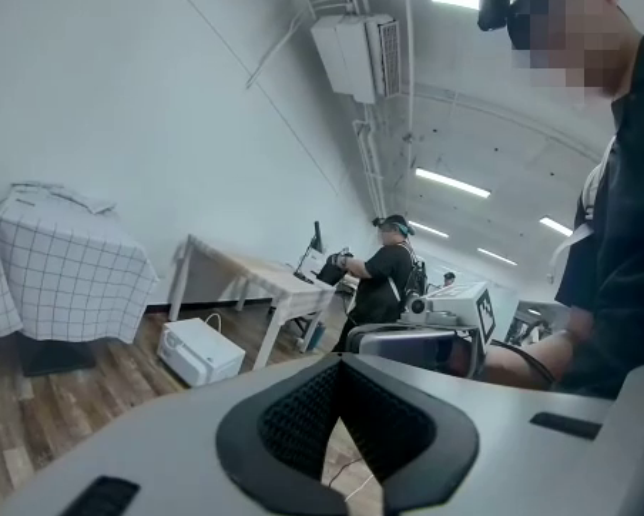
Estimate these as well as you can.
Pixel (271, 211) — depth (meters)?
=> approximately 2.52 m
Pixel (366, 97) — depth (meters)?
=> approximately 2.06 m
Pixel (205, 344) — depth (meters)?
=> approximately 1.20 m
Pixel (482, 264) — depth (meters)?
=> approximately 5.31 m
Pixel (336, 127) — depth (meters)?
=> approximately 2.95 m
Pixel (402, 123) — depth (meters)?
=> approximately 3.20 m
Guess how far pixel (304, 311) is from the lens. Answer in meters.
=> approximately 1.57 m
Tell me how far it is between pixel (402, 123) and pixel (482, 264). Answer in meters.
=> approximately 4.67 m
